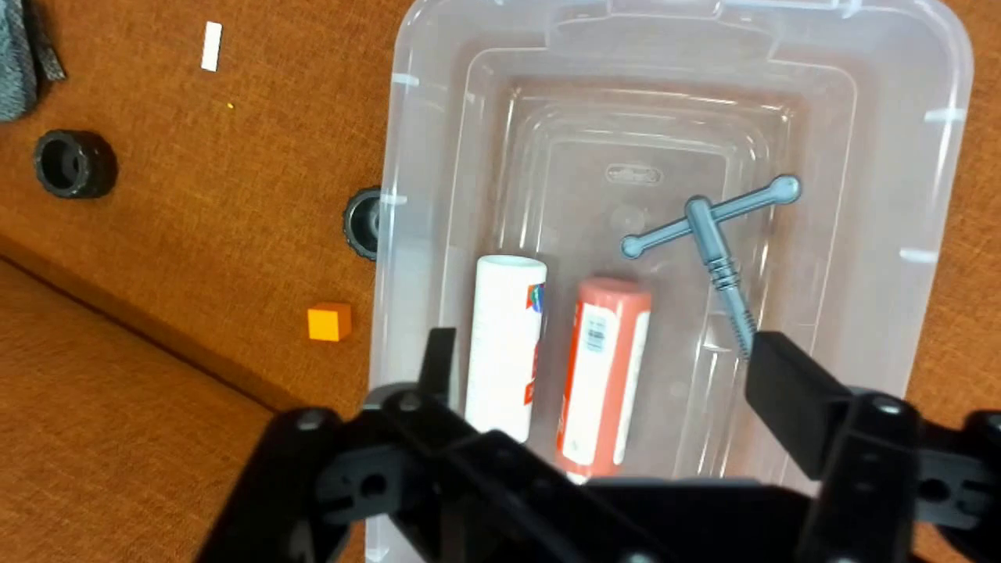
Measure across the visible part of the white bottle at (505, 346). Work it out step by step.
True size ≈ 5.1 cm
Opposite edges: (470, 343), (537, 350)
Size in the image = √((537 − 470)² + (350 − 343)²) = 67 px
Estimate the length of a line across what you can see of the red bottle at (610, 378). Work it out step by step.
True size ≈ 5.2 cm
Opposite edges: (568, 372), (637, 382)
Size in the image = √((637 − 568)² + (382 − 372)²) = 70 px
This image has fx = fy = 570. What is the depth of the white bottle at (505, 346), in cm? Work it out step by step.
Depth = focal length × true size ÷ size in the image = 570 × 5.1 ÷ 67 = 43.4 cm
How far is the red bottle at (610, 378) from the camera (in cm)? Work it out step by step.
Depth = focal length × true size ÷ size in the image = 570 × 5.2 ÷ 70 = 42.3 cm
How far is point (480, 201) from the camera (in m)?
0.43
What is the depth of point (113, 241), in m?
0.55
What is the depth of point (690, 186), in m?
0.44
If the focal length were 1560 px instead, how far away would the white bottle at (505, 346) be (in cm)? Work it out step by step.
Depth = focal length × true size ÷ size in the image = 1560 × 5.1 ÷ 67 = 118.7 cm
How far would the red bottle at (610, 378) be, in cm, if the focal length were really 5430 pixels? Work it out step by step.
Depth = focal length × true size ÷ size in the image = 5430 × 5.2 ÷ 70 = 403.4 cm
